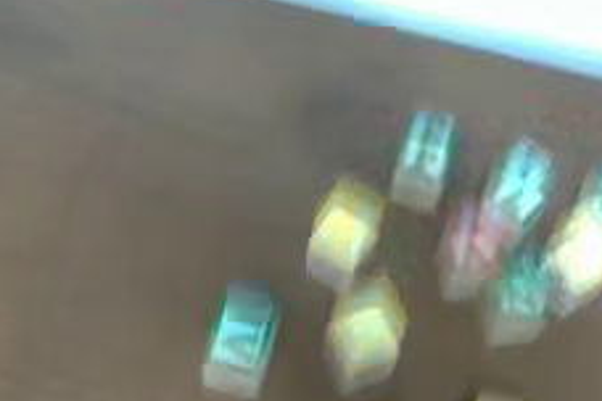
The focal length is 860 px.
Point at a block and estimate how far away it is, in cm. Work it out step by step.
Pixel: (244, 328)
Endpoints: (211, 331), (273, 346)
Size in pixels = √((273 - 211)² + (346 - 331)²) = 64 px
Actual size ≈ 3.2 cm
Distance from the camera = focal length × actual size / size in pixels = 860 × 3.2 / 64 = 43.0 cm
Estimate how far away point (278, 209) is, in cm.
51.3
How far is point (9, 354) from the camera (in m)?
0.45
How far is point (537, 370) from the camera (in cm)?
48.0
